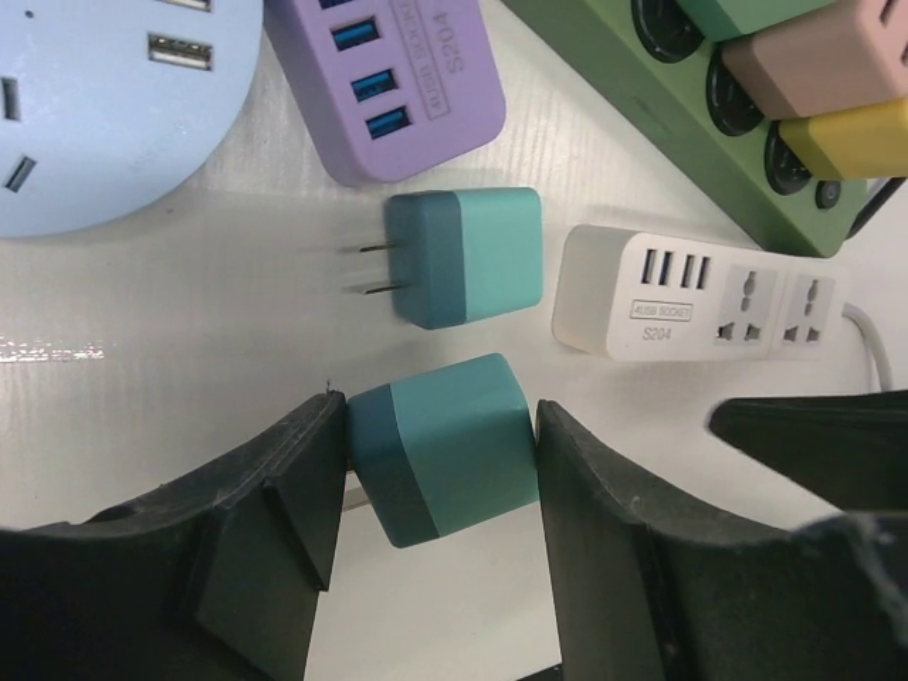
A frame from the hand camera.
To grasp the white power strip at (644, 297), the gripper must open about 5 centimetres.
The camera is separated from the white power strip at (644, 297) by 20 centimetres.
